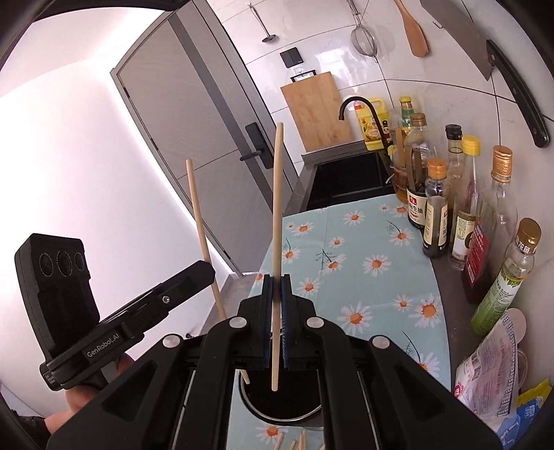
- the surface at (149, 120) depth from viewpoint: 114.8 cm.
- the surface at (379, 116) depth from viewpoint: 74.6 cm.
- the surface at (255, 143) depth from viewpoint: 110.8 cm.
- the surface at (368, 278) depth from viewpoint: 39.3 cm.
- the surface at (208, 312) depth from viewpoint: 166.3 cm.
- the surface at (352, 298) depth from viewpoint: 37.6 cm.
